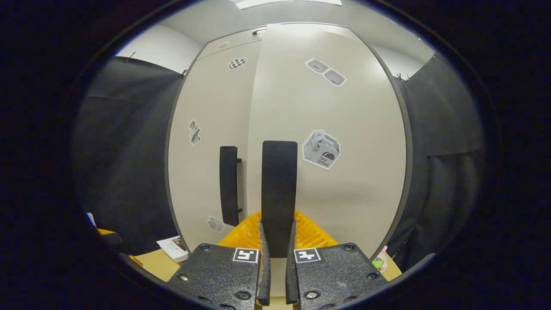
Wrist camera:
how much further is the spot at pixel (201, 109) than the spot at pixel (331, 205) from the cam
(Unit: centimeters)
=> 8.8 centimetres
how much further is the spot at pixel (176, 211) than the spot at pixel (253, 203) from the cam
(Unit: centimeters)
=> 9.7 centimetres
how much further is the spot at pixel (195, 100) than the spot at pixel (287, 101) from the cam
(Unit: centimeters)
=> 8.6 centimetres
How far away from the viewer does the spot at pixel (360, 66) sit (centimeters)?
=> 15.1 centimetres
